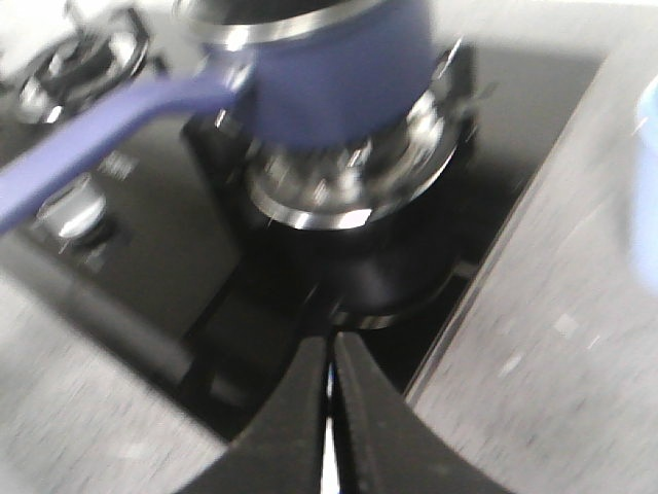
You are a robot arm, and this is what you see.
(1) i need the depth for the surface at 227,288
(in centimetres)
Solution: That's 36.5 centimetres.
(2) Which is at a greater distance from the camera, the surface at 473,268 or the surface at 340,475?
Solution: That would be the surface at 473,268.
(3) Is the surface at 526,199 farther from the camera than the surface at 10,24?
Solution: no
